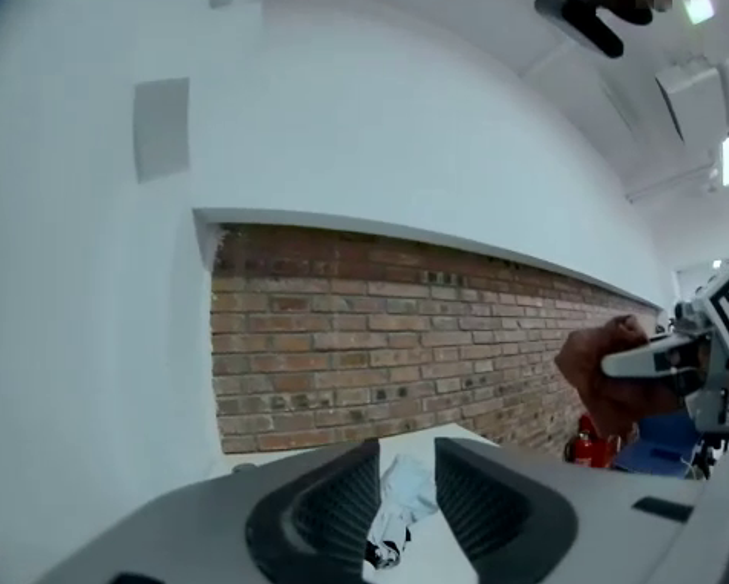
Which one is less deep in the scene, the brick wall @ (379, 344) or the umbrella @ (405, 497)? the umbrella
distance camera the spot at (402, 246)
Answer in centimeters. 87.5 centimeters
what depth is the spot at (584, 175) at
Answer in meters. 1.333 meters
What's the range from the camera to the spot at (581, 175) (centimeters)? 130.7 centimeters
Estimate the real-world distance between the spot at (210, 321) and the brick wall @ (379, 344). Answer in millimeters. 538 millimeters
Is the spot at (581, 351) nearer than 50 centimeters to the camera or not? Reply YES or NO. YES
